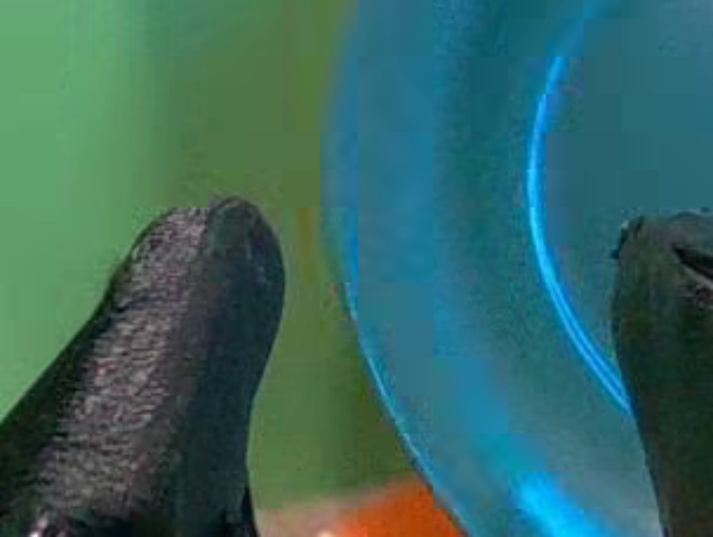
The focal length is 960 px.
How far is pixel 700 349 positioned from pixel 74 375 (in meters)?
0.050

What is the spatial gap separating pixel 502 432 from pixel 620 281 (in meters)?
0.131

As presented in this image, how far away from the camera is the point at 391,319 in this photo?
0.733 ft

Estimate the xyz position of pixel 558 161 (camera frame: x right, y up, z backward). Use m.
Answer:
(0.048, 0.025, -0.224)

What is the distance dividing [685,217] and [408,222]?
13.9cm

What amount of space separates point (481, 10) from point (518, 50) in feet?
0.044

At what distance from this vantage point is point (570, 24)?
0.214 metres

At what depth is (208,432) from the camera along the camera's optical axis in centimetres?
7.2

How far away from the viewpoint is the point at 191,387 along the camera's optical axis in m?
0.070

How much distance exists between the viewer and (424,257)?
225 mm

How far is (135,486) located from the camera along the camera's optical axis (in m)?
0.064

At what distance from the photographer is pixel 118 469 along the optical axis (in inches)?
2.54

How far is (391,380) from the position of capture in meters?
0.223

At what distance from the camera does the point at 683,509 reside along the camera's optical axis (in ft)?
0.278

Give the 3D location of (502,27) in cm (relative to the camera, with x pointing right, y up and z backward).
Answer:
(3.3, 5.4, -21.1)

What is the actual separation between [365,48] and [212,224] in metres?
0.134

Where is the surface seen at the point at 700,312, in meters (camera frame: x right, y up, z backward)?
(0.029, -0.004, -0.080)
